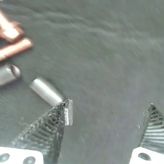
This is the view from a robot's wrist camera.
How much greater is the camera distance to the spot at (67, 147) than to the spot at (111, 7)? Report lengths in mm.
66 millimeters.
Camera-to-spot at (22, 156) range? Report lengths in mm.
74 millimeters.
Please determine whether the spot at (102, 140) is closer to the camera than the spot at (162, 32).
No.
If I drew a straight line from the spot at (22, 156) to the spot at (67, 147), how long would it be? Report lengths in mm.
148 millimeters.
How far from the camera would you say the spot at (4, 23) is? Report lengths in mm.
140 millimeters.
